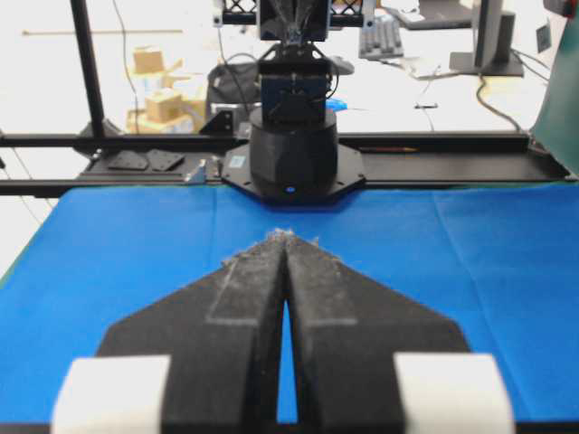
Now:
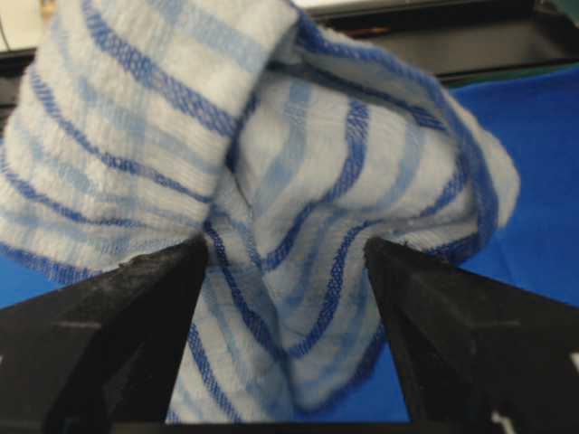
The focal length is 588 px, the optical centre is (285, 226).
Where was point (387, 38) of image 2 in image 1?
[416, 155]
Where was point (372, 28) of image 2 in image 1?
[403, 148]
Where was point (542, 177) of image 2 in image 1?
[513, 249]
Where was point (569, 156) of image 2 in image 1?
[535, 239]
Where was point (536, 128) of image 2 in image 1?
[514, 220]
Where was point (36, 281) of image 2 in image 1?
[158, 271]
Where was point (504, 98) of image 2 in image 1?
[494, 199]
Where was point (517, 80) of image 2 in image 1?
[505, 189]
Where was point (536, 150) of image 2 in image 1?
[511, 233]
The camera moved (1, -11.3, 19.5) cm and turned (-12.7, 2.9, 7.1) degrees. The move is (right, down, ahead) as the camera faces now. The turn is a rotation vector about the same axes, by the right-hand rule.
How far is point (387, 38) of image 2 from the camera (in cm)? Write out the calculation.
Same point in image 1: (416, 155)
Lens distortion: small
Without the rotation = (416, 155) rotated by (12.7, -2.9, -7.1) degrees = (373, 4)
Parallax in y = 4 - 38 = -34 px
Pixels from centre = 4 - 226 = -222 px
Depth = (focal length * move down - pixels from centre * move ahead) / parallax = (588 * (-11.3) - (-222) * 19.5) / (-34) = (-6644.4 - (-4329)) / (-34) = -2315.4 / (-34) = 68.1 cm
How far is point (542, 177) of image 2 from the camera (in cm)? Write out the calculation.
Same point in image 1: (513, 249)
Lens distortion: small
Without the rotation = (513, 249) rotated by (12.7, -2.9, -7.1) degrees = (477, 92)
Parallax in y = 92 - 177 = -85 px
Pixels from centre = 92 - 226 = -134 px
Depth = (focal length * move down - pixels from centre * move ahead) / parallax = (588 * (-11.3) - (-134) * 19.5) / (-85) = (-6644.4 - (-2613)) / (-85) = -4031.4 / (-85) = 47.4 cm
